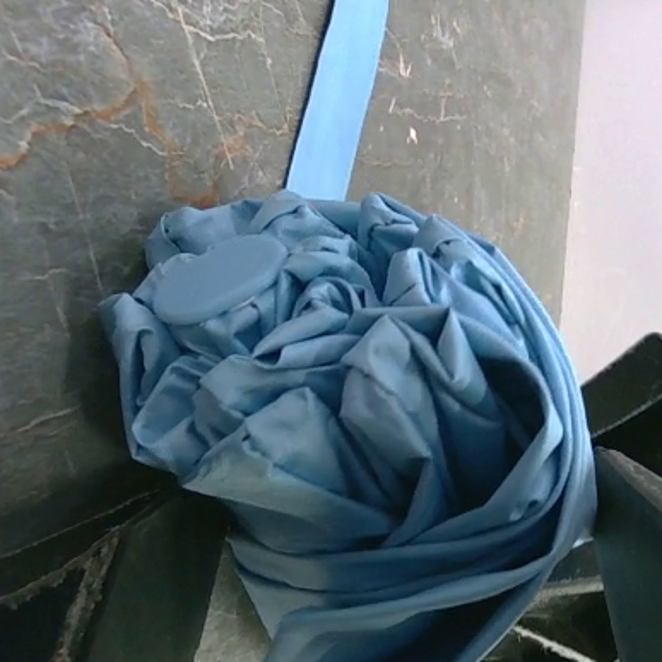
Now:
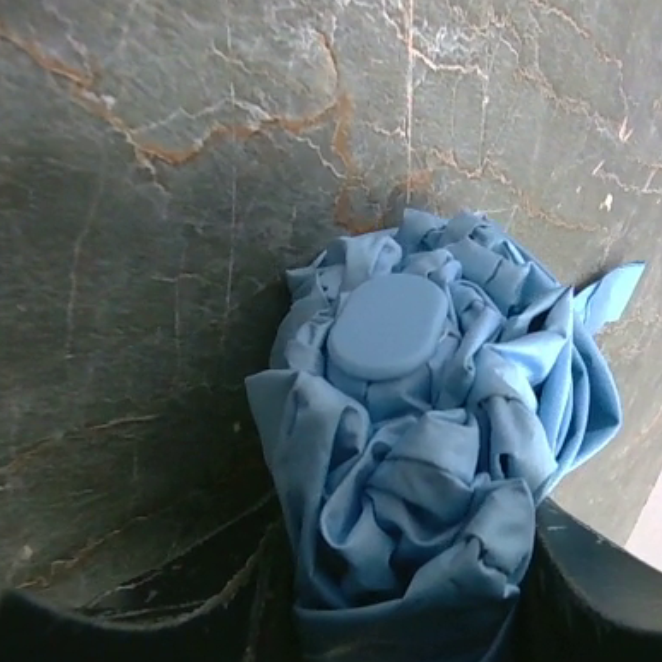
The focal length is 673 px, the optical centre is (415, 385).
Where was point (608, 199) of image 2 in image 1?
[412, 132]
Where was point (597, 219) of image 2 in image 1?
[409, 153]
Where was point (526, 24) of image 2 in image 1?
out of view
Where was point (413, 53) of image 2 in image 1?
[188, 29]
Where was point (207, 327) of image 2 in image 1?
[90, 316]
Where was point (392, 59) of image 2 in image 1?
[171, 37]
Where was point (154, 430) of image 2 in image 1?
[75, 422]
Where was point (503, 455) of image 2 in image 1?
moved
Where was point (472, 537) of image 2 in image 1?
moved
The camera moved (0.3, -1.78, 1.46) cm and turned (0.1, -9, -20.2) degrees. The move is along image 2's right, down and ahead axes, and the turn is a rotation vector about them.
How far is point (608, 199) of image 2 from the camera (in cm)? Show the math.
Match in image 1: (412, 132)
Lens distortion: small
Corrected for the turn = (412, 132) rotated by (-0.1, 9, 20.2) degrees = (606, 161)
Disparity in y = 161 - 199 = -38 px
Pixels from centre = 161 - 385 = -224 px
Depth = (focal length * move down - pixels from centre * move ahead) / disparity = (673 * (-1.78) - (-224) * 1.46) / (-38) = (-1197.94 - (-327.04)) / (-38) = -870.9 / (-38) = 22.9 cm
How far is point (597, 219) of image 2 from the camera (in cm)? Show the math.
Match in image 1: (409, 153)
Lens distortion: small
Corrected for the turn = (409, 153) rotated by (-0.1, 9, 20.2) degrees = (596, 181)
Disparity in y = 181 - 219 = -38 px
Pixels from centre = 181 - 385 = -204 px
Depth = (focal length * move down - pixels from centre * move ahead) / disparity = (673 * (-1.78) - (-204) * 1.46) / (-38) = (-1197.94 - (-297.84)) / (-38) = -900.1 / (-38) = 23.7 cm
